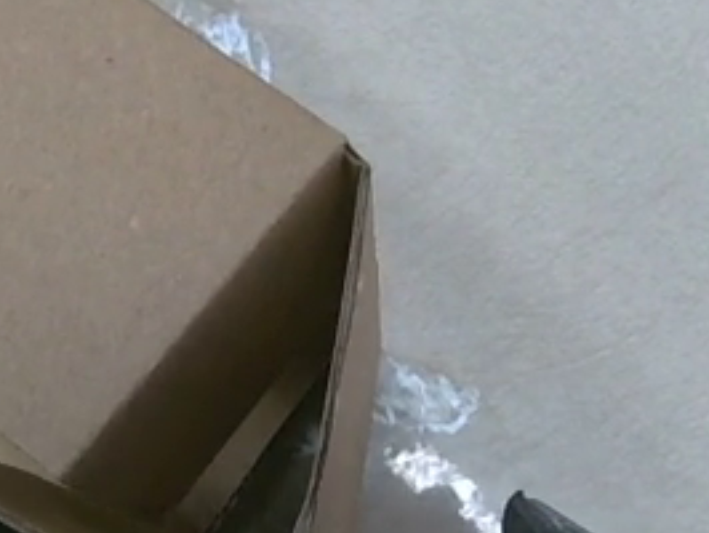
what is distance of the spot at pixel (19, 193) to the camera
about 110 mm
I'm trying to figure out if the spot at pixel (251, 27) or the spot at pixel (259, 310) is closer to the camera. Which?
the spot at pixel (259, 310)
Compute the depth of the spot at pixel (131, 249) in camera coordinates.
about 108 mm
